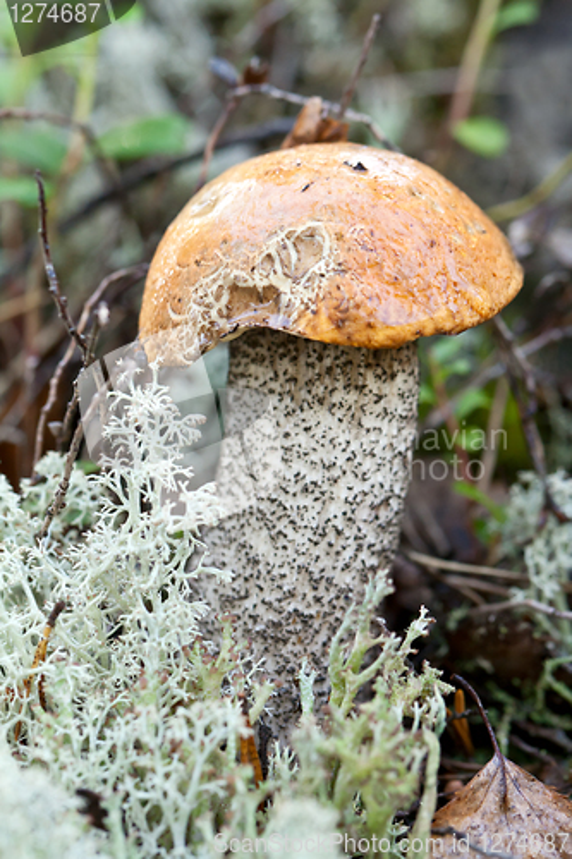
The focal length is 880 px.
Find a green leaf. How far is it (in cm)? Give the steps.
Pixel: (146, 138)
Edge pixels: (102, 146), (189, 127)
Size in the image = sqrt((189 - 102)^2 + (146 - 127)^2) = 89 px
Real size ≈ 2.7 cm
Distance = focal length * real size / size in the image = 880 * 2.7 / 89 = 26.7 cm
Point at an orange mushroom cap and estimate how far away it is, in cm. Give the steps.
Pixel: (325, 253)
Edge pixels: (150, 270), (507, 243)
Size in the image = sqrt((507 - 150)^2 + (270 - 243)^2) = 358 px
Real size ≈ 6.6 cm
Distance = focal length * real size / size in the image = 880 * 6.6 / 358 = 16.2 cm
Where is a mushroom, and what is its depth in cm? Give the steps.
Pixel: (316, 380)
Edge pixels: (280, 736), (342, 143)
Size in the image = sqrt((342 - 280)^2 + (736 - 143)^2) = 596 px
Real size ≈ 11.6 cm
Distance = focal length * real size / size in the image = 880 * 11.6 / 596 = 17.1 cm
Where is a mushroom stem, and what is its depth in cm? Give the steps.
Pixel: (308, 495)
Edge pixels: (273, 732), (332, 347)
Size in the image = sqrt((332 - 273)^2 + (732 - 347)^2) = 389 px
Real size ≈ 7.9 cm
Distance = focal length * real size / size in the image = 880 * 7.9 / 389 = 17.9 cm
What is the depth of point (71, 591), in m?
0.162
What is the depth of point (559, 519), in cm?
21.9
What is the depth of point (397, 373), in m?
0.180
